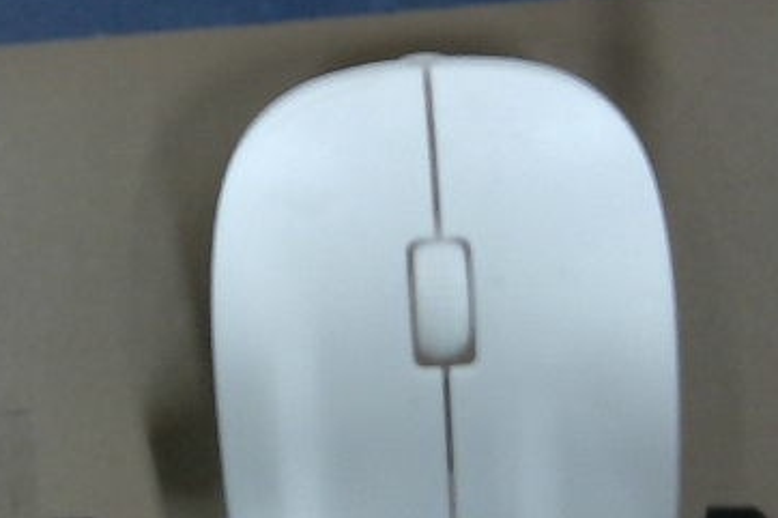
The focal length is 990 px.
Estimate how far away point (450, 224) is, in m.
0.117
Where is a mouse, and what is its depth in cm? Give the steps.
Location: (448, 336)
Opposite edges: (213, 372), (678, 372)
Span in the image = 678 - 213 = 465 px
Real span ~ 5.7 cm
Distance = focal length * real span / span in the image = 990 * 5.7 / 465 = 12.1 cm
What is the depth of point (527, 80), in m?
0.117
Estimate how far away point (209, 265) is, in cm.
14.2
